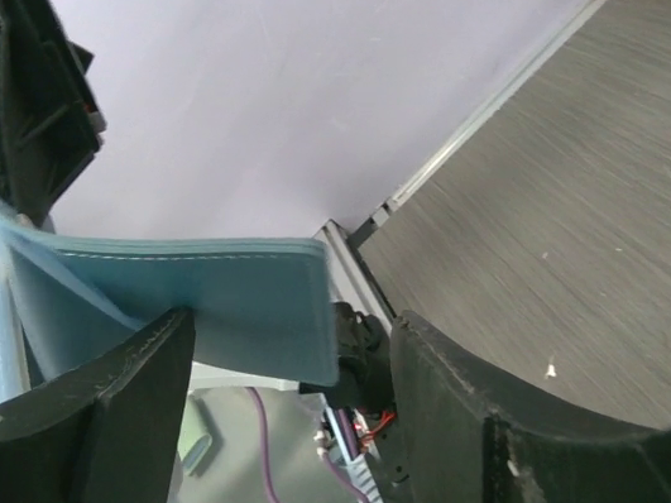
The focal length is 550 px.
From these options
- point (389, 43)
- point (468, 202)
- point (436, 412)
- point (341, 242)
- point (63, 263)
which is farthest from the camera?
point (341, 242)

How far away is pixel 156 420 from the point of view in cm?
10.6

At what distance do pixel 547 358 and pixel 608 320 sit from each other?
61 millimetres

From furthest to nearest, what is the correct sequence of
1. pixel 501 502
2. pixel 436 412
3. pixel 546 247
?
pixel 546 247 → pixel 436 412 → pixel 501 502

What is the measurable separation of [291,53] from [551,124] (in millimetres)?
321

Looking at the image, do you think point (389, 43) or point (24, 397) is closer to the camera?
point (24, 397)

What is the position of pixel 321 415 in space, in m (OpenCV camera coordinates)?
(-0.018, 0.199, 0.665)

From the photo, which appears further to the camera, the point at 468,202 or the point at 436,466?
the point at 468,202

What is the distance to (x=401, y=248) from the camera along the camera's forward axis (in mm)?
710

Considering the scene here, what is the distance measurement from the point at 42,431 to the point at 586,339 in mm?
502

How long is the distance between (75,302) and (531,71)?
68.7cm

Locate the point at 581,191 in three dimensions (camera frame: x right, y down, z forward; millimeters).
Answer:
(248, -61, 568)

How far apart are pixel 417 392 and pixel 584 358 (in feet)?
1.400

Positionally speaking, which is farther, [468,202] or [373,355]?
[468,202]

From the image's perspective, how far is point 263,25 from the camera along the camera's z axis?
65.2 cm

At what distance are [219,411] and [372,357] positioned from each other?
35.1 cm

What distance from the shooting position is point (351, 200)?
2.761 ft

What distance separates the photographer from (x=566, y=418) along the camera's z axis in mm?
76

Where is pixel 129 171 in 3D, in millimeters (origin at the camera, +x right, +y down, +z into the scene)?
(-272, -106, 704)

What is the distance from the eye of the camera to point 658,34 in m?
0.594

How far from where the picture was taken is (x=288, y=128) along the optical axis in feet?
2.428

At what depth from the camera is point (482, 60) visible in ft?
2.532

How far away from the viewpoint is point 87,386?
0.289 ft
